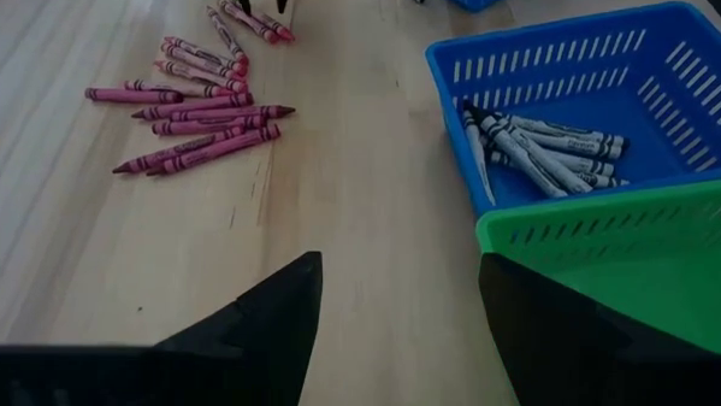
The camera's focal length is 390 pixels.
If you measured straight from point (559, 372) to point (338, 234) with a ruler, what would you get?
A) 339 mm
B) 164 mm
B

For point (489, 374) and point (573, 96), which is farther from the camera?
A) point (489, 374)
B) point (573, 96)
B

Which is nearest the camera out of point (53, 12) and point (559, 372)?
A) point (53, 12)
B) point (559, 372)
B

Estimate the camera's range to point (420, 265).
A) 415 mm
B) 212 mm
B

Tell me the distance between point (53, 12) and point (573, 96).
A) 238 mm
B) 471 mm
B

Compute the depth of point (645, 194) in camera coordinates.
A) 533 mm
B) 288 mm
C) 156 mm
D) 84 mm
C

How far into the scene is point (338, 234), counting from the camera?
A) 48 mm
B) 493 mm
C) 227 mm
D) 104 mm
C

